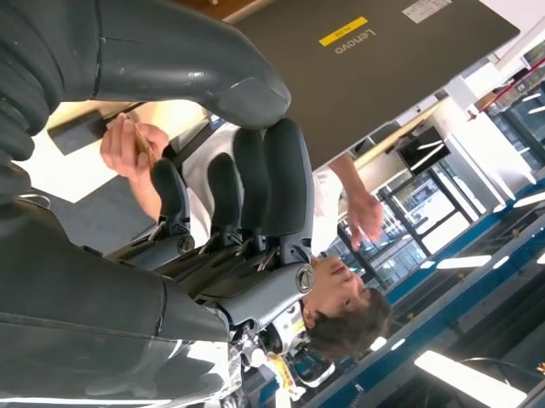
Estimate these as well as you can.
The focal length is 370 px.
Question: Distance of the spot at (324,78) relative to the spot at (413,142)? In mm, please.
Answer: 2915 millimeters

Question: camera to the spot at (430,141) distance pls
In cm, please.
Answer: 306.5 centimeters

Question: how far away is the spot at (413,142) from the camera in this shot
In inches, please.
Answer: 122.0 inches

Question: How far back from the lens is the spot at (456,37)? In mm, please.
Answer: 447 millimeters

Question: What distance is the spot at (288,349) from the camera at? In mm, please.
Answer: 1993 millimeters

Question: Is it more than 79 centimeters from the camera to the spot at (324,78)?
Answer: Nope

